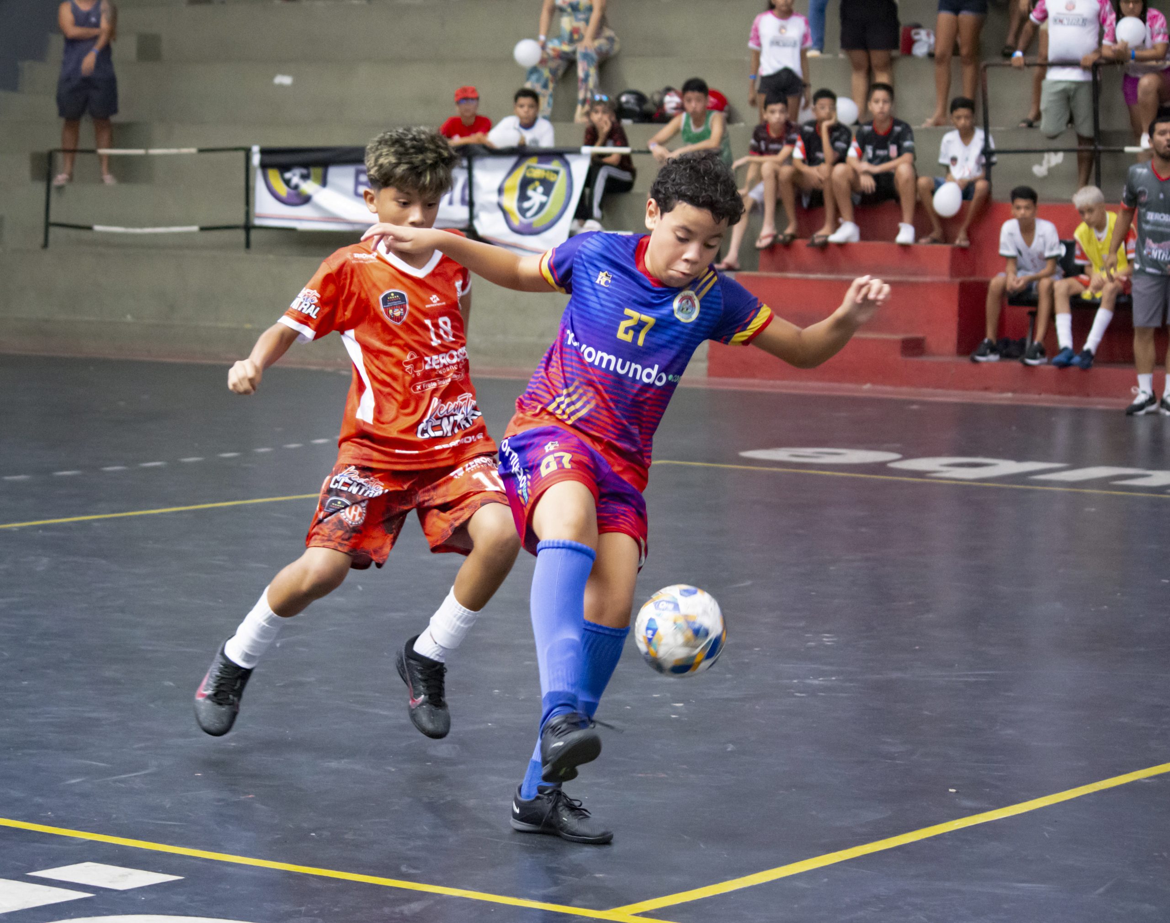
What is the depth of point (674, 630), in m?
4.852
